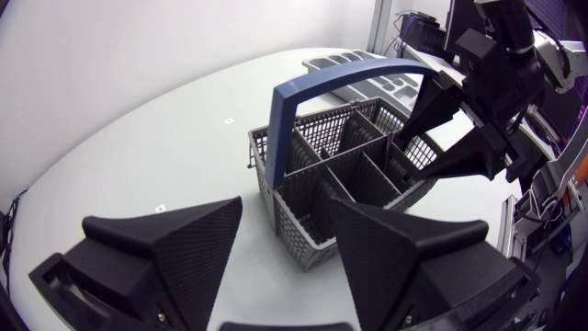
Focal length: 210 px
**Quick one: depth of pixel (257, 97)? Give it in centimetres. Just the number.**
50.3

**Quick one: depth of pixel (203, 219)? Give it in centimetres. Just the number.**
6.6

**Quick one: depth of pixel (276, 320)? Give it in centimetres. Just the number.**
18.4

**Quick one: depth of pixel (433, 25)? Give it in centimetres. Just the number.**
87.9

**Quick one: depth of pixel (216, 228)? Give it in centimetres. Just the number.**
7.6

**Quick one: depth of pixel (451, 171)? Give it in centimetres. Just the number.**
14.0

